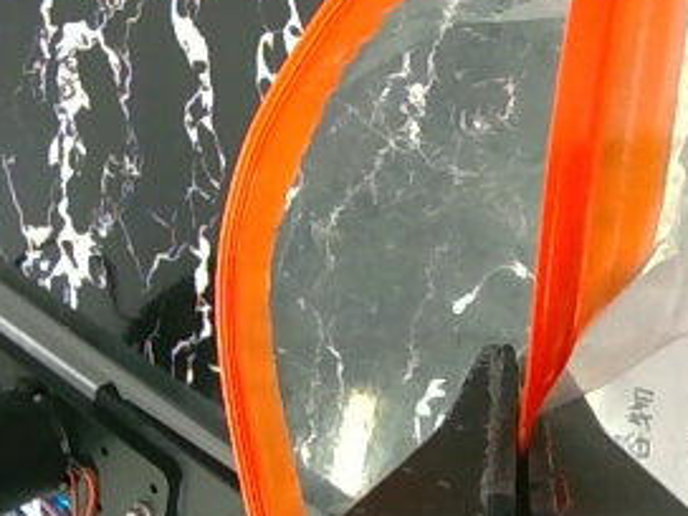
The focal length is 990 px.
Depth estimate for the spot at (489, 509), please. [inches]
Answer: roughly 3.4 in
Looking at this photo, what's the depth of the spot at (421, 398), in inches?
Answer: roughly 17.1 in
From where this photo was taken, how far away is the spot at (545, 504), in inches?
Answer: roughly 3.4 in
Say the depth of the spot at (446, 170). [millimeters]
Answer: roughly 395 mm
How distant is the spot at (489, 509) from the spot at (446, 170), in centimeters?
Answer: roughly 31.6 cm
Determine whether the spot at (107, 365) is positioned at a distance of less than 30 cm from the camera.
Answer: no
